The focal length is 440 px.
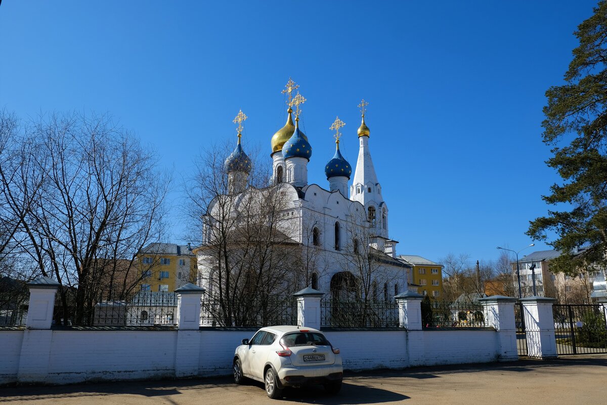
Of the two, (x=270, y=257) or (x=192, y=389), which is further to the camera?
(x=270, y=257)

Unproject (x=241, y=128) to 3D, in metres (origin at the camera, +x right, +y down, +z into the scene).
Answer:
(-4.55, -5.36, 32.19)

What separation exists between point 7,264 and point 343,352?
10194 mm

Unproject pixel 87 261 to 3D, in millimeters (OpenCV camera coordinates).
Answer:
(-6239, 1700, 12758)

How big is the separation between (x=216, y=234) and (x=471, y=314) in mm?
9635

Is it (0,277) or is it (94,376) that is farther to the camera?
(0,277)

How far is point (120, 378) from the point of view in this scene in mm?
9523

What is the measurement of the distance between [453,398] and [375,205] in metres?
30.0

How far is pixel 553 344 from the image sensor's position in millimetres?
14359

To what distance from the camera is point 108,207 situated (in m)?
13.6

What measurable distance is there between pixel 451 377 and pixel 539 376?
2.15 m

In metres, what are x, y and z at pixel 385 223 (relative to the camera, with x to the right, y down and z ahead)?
(7.08, 1.77, 38.31)

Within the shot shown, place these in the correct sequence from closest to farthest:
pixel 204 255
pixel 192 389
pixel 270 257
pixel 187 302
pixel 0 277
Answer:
1. pixel 192 389
2. pixel 187 302
3. pixel 0 277
4. pixel 270 257
5. pixel 204 255

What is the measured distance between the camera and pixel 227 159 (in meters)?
17.4

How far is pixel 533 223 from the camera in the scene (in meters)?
17.3

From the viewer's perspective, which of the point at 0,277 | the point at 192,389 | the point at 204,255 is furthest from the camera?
the point at 204,255

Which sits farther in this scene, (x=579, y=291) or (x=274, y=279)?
(x=579, y=291)

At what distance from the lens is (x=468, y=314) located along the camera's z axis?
1509cm

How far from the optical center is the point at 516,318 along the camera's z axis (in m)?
16.4

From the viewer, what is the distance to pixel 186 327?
33.9ft

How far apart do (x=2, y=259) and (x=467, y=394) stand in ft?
41.9

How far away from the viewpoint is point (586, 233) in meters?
16.2

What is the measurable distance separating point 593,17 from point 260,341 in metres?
17.0
